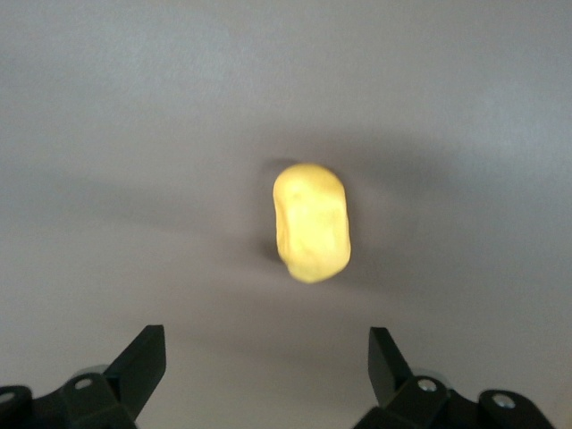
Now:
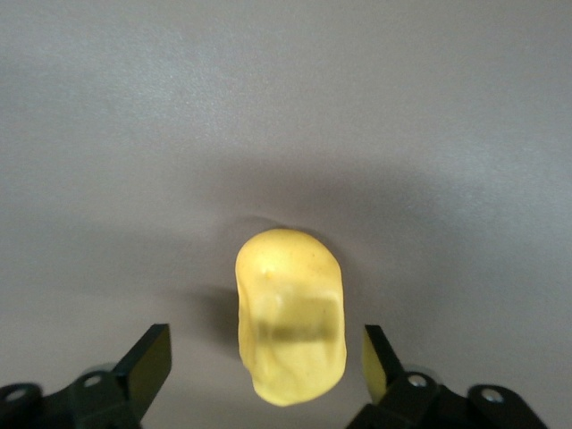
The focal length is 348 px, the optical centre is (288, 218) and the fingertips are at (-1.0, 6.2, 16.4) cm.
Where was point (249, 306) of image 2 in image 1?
[284, 215]
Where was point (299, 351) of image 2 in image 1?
[319, 243]
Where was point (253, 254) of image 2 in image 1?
[287, 180]
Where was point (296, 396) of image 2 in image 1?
[317, 274]
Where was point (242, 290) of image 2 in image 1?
[278, 205]
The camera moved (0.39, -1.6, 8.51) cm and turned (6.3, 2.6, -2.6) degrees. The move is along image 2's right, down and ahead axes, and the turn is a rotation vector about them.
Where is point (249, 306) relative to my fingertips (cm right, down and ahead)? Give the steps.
Same point in image 1: (284, 215)
Lens distortion: small
Corrected for the turn = (284, 215) rotated by (-6.3, -2.6, 2.6) degrees = (267, 253)
Parallax in y = 253 - 306 = -53 px
Pixels from centre = 253 - 218 = 35 px
Depth = (focal length * move down - pixels from centre * move ahead) / parallax = (348 * (-1.6) - 35 * 8.51) / (-53) = (-556.8 - 297.85) / (-53) = -854.65 / (-53) = 16.1 cm
Right of the camera = (x - centre x) * depth / focal length = (249 - 288) * 16.1 / 348 = -1.8 cm
Down from the camera = (y - centre y) * depth / focal length = (306 - 218) * 16.1 / 348 = 4.1 cm
Offset = (right, down, depth) - fingertips = (-1.8, 4.1, 16.1) - (-1.0, 6.2, 16.4) = (-0.8, -2.1, -0.3) cm
Would the fingertips close on that exact spot? no
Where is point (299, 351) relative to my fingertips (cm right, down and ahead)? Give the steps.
Same point in image 1: (319, 243)
Lens distortion: small
Corrected for the turn = (319, 243) rotated by (-6.3, -2.6, 2.6) degrees = (301, 283)
Parallax in y = 283 - 351 = -68 px
Pixels from centre = 283 - 218 = 65 px
Depth = (focal length * move down - pixels from centre * move ahead) / parallax = (348 * (-1.6) - 65 * 8.51) / (-68) = (-556.8 - 553.15) / (-68) = -1109.95 / (-68) = 16.3 cm
Right of the camera = (x - centre x) * depth / focal length = (299 - 288) * 16.3 / 348 = 0.5 cm
Down from the camera = (y - centre y) * depth / focal length = (351 - 218) * 16.3 / 348 = 6.2 cm
Offset = (right, down, depth) - fingertips = (0.5, 6.2, 16.3) - (-1.0, 6.2, 16.4) = (1.5, 0.0, -0.1) cm
Would the fingertips close on that exact spot? yes
